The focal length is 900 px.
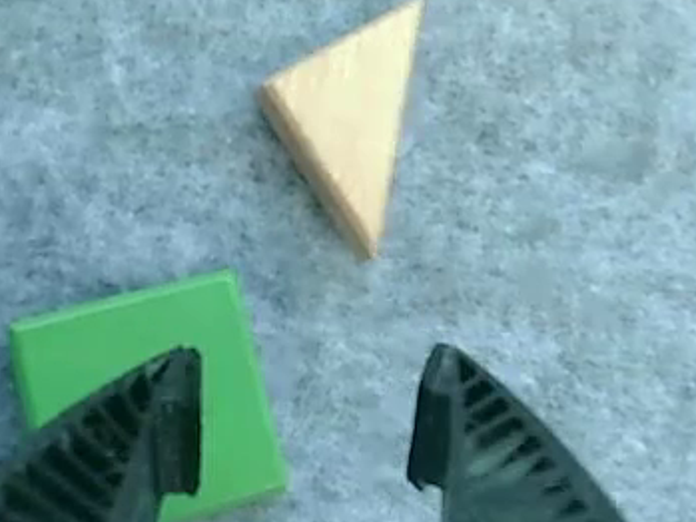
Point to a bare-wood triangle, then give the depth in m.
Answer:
(351, 134), 0.148 m

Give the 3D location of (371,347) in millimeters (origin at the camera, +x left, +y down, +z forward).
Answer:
(-4, 15, 155)

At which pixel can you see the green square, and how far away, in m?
(236, 415), 0.138 m

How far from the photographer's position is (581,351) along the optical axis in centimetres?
16.6

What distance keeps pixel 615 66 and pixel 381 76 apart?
5.3 cm

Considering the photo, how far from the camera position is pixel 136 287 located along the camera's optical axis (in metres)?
0.144

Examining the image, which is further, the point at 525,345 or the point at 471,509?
the point at 525,345

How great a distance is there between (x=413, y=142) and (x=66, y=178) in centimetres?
6.1

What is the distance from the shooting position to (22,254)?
13.8 cm

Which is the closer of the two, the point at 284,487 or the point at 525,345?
the point at 284,487

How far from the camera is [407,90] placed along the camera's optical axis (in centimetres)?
16.4

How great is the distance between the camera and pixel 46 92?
14.3cm

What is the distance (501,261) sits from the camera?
16.4 cm

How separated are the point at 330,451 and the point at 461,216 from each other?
47mm

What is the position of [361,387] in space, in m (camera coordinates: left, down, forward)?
(-0.002, 0.021, 0.154)

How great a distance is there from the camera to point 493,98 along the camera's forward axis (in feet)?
0.553

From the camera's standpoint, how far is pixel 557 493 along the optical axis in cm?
9.9

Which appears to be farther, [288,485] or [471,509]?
[288,485]

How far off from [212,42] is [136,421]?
7.3 cm
